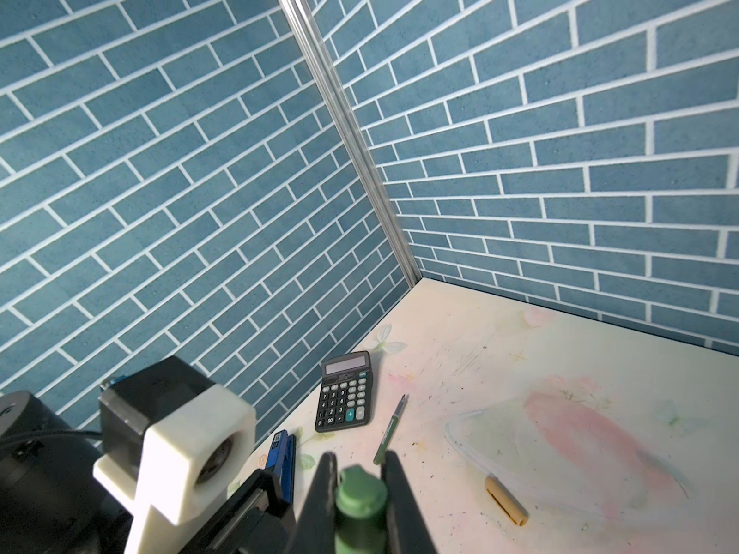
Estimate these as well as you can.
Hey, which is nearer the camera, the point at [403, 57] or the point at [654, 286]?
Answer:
The point at [654, 286]
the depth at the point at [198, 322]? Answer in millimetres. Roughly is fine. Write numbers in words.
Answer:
Five hundred eighty-eight millimetres
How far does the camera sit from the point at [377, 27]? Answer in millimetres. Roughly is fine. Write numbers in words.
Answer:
Five hundred nineteen millimetres
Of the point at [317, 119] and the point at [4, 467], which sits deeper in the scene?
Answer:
The point at [317, 119]
